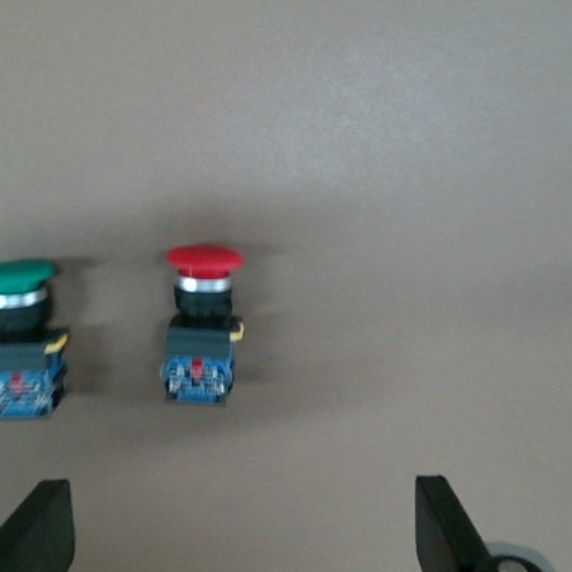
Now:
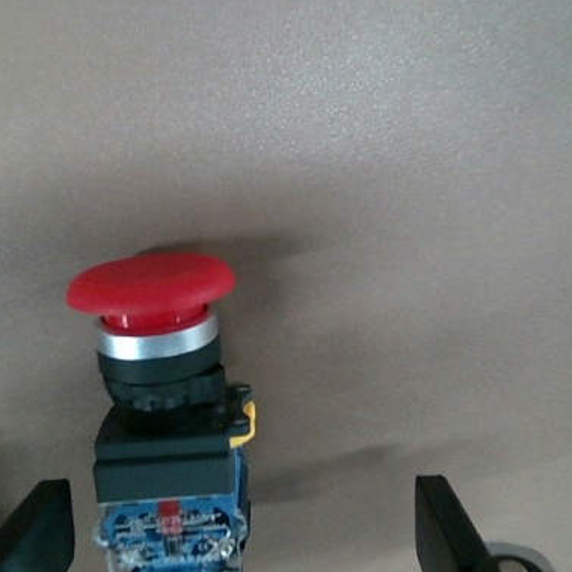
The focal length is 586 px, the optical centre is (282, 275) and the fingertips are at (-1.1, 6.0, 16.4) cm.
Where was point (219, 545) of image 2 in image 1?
[217, 386]
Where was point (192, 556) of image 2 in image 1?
[204, 390]
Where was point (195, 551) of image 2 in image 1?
[206, 388]
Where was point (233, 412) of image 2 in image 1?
[232, 325]
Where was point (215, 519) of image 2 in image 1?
[217, 371]
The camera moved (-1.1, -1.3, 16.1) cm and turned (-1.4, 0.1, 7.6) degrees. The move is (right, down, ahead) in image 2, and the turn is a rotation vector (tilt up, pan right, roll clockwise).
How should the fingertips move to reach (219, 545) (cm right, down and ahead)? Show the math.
Same point in image 1: (217, 386)
Lens distortion: small
Without the rotation = (217, 386) rotated by (1.4, -0.1, -7.6) degrees = (231, 379)
Shift in y = 379 − 545 = -166 px
Pixels from centre = 379 − 275 = 104 px
Depth = (focal length × move down − pixels from centre × move ahead) / shift = (586 × (-1.3) − 104 × 16.1) / (-166) = (-761.8 − 1674.4) / (-166) = -2436.2 / (-166) = 14.7 cm
Right of the camera = (x − centre x) × depth / focal length = (219 − 282) × 14.7 / 586 = -1.6 cm
Down from the camera = (y − centre y) × depth / focal length = (545 − 275) × 14.7 / 586 = 6.8 cm
Offset = (right, down, depth) − fingertips = (-1.6, 6.8, 14.7) − (-1.1, 6.0, 16.4) = (-0.5, 0.8, -1.7) cm
Between the fingers? yes
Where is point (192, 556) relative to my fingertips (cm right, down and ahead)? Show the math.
Same point in image 1: (204, 390)
Lens distortion: small
Without the rotation = (204, 390) rotated by (1.4, -0.1, -7.6) degrees = (218, 385)
Shift in y = 385 − 556 = -171 px
Pixels from centre = 385 − 275 = 110 px
Depth = (focal length × move down − pixels from centre × move ahead) / shift = (586 × (-1.3) − 110 × 16.1) / (-171) = (-761.8 − 1771) / (-171) = -2532.8 / (-171) = 14.8 cm
Right of the camera = (x − centre x) × depth / focal length = (192 − 282) × 14.8 / 586 = -2.3 cm
Down from the camera = (y − centre y) × depth / focal length = (556 − 275) × 14.8 / 586 = 7.1 cm
Offset = (right, down, depth) − fingertips = (-2.3, 7.1, 14.8) − (-1.1, 6.0, 16.4) = (-1.2, 1.1, -1.6) cm
Between the fingers? yes
